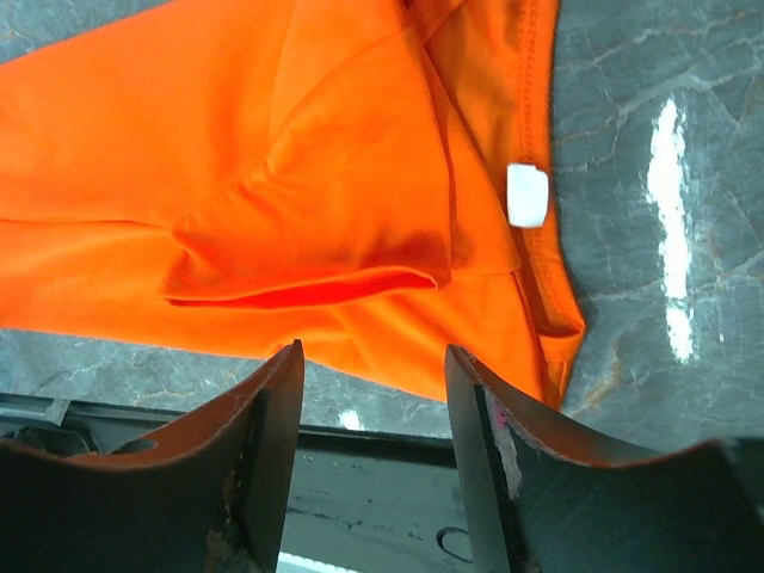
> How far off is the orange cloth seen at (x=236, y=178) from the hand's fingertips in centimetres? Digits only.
15.2
